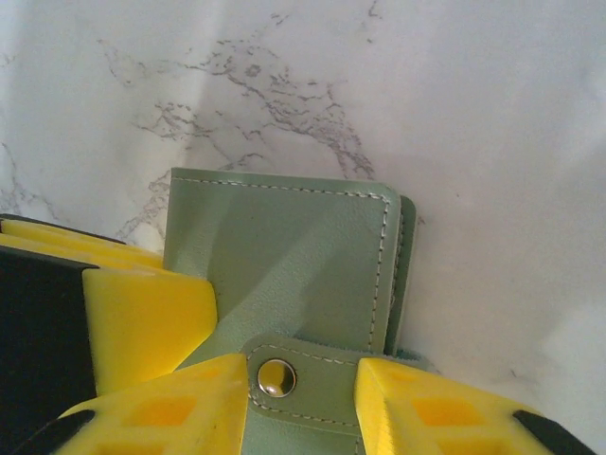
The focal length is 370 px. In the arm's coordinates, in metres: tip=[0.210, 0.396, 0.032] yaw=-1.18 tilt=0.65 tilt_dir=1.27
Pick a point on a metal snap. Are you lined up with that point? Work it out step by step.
Metal snap: pixel (276, 378)
Where the gripper would land if it went straight down: (309, 371)
Gap right in the image: about -0.008 m
Gap up in the image: about -0.003 m
Image right, in the arm's axes = (cos(yaw), sin(yaw)) = (cos(-1.18), sin(-1.18)) = (0.381, -0.925)
Image up, in the arm's axes = (-sin(yaw), cos(yaw)) = (0.925, 0.381)
Move = gap right * image right + gap up * image up = -0.008 * (0.381, -0.925) + (-0.003) * (0.925, 0.381) = (-0.006, 0.006) m
New position = tip + move = (0.210, 0.396) + (-0.006, 0.006) = (0.204, 0.402) m
Length of the move = sqrt((-0.006)^2 + 0.006^2) = 0.008 m
Lined up (within 0.02 m)? 0.008 < 0.02, so yes
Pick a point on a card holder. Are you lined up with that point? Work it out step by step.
Card holder: pixel (285, 250)
Where the gripper would land if it went straight down: (309, 371)
Gap right in the image: about -0.007 m
Gap up in the image: about 0.031 m
Image right, in the arm's axes = (cos(yaw), sin(yaw)) = (cos(-1.18), sin(-1.18)) = (0.381, -0.925)
Image up, in the arm's axes = (-sin(yaw), cos(yaw)) = (0.925, 0.381)
Move = gap right * image right + gap up * image up = -0.007 * (0.381, -0.925) + 0.031 * (0.925, 0.381) = (0.026, 0.018) m
New position = tip + move = (0.210, 0.396) + (0.026, 0.018) = (0.236, 0.414) m
Length of the move = sqrt(0.026^2 + 0.018^2) = 0.032 m
Lined up (within 0.02 m)? 0.032 >= 0.02, so no
